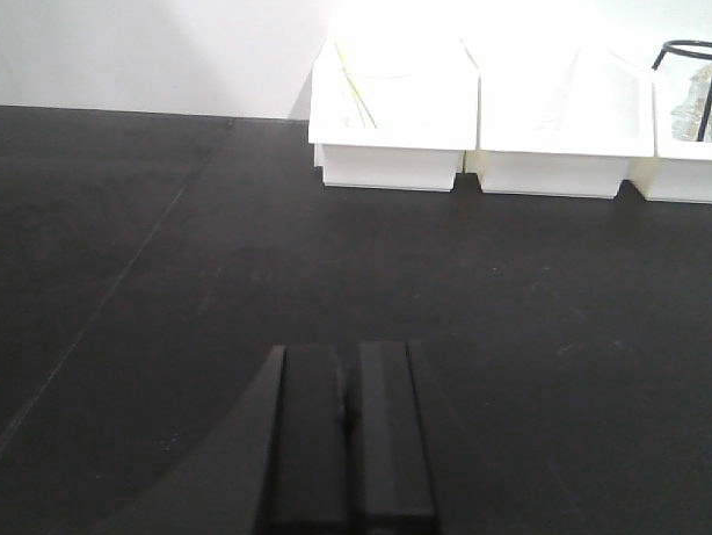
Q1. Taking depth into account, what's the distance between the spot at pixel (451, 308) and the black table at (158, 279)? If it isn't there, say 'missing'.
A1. ~21.4 centimeters

